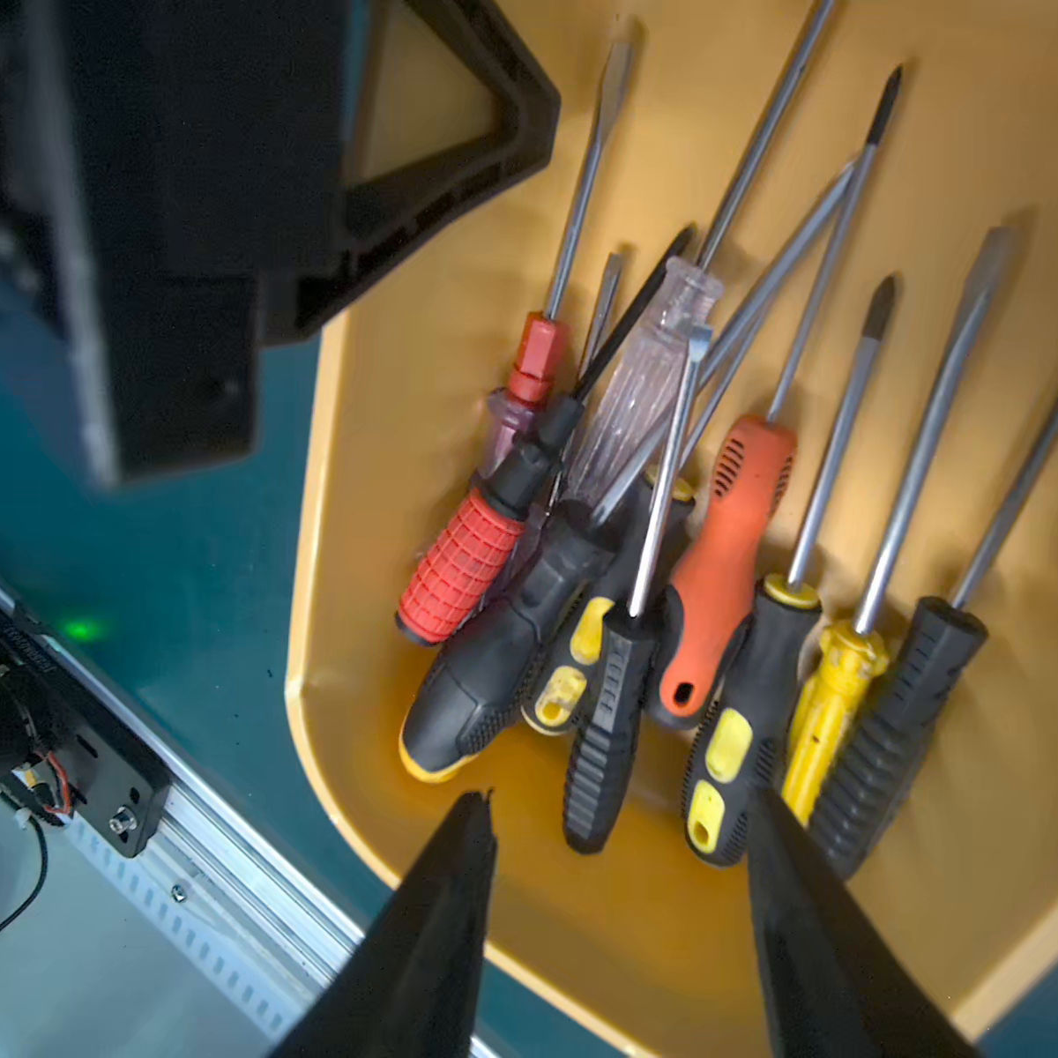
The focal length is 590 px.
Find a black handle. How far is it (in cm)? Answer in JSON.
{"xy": [602, 751], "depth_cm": 16.1}
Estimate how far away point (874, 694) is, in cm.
14.9
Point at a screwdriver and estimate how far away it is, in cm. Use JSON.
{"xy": [732, 762], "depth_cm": 15.7}
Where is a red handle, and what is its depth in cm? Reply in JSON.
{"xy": [461, 563], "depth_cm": 15.3}
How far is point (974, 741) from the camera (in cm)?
13.4
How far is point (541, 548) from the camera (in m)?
0.153
